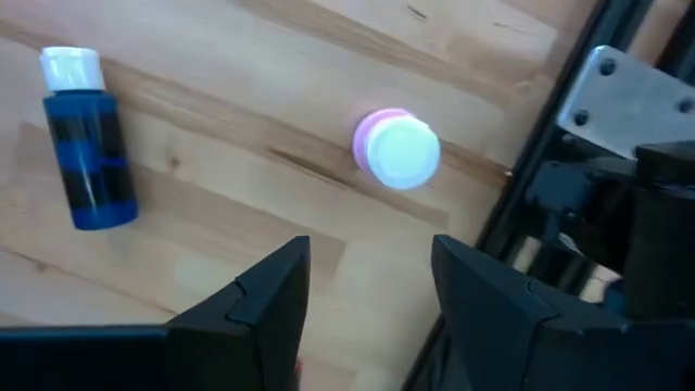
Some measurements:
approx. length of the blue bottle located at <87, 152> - 10 centimeters
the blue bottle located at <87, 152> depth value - 19 centimeters
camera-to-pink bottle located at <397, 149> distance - 13 centimeters
